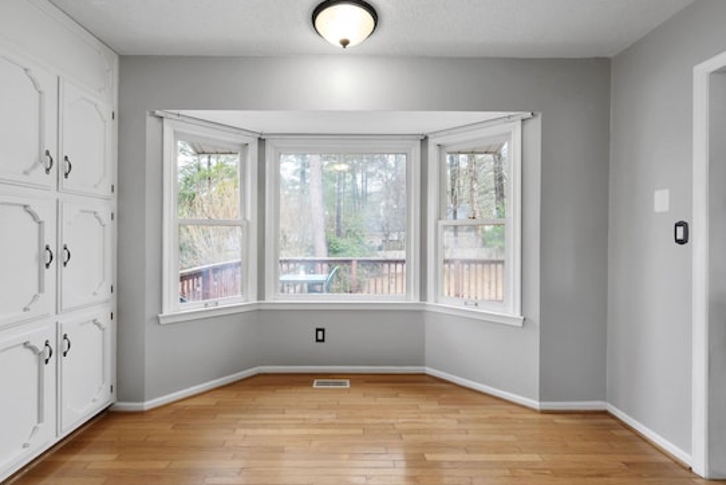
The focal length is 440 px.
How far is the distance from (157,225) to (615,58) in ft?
11.2

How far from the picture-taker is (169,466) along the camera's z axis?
2.32 meters

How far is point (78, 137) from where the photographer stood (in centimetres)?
255

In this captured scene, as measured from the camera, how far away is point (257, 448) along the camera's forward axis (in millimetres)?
2531

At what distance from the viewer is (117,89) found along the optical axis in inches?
116

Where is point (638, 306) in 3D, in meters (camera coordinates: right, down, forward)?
(1.74, 0.40, 2.90)

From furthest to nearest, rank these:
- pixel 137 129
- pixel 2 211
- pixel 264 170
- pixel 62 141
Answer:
pixel 264 170 → pixel 137 129 → pixel 62 141 → pixel 2 211

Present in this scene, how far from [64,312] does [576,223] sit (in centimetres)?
333

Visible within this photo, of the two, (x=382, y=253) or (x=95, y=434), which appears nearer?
(x=95, y=434)

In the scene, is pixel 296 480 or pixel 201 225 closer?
pixel 296 480

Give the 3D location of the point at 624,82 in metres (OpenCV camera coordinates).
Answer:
(1.74, -1.07, 3.02)

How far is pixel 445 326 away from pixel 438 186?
3.87ft

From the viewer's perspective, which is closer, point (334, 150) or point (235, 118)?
point (235, 118)

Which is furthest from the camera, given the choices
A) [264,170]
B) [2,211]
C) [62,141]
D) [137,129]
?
[264,170]

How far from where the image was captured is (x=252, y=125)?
3415 millimetres

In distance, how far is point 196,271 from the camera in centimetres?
339

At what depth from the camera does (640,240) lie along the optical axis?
2.87m

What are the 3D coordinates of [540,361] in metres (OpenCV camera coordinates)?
(1.24, 0.83, 3.17)

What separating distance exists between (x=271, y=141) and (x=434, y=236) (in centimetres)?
163

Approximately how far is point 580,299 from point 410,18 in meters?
2.20

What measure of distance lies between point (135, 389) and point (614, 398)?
331cm

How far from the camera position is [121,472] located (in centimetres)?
226

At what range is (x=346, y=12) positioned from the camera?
2.40 m
